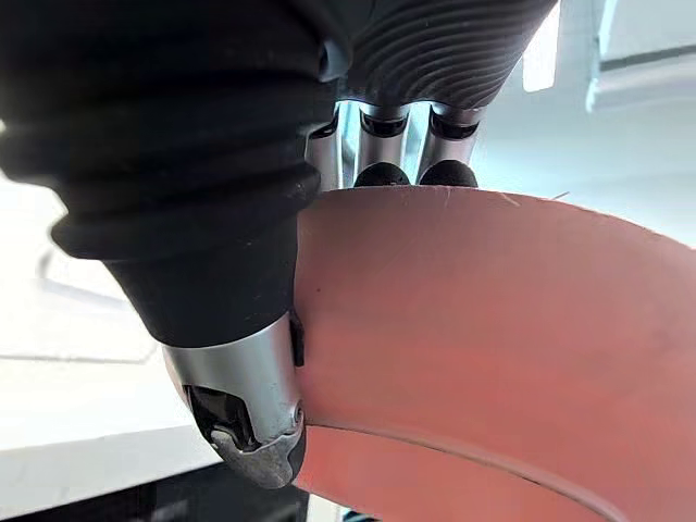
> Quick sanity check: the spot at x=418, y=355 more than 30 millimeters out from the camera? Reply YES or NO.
YES.
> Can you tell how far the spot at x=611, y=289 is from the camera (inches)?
Around 3 inches.
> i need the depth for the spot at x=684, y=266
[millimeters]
Around 75 millimeters.
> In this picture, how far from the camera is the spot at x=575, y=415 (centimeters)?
Around 7 centimeters.
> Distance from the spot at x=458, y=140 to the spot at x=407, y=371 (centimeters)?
Around 9 centimeters.
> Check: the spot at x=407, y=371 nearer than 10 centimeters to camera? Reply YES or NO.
YES.
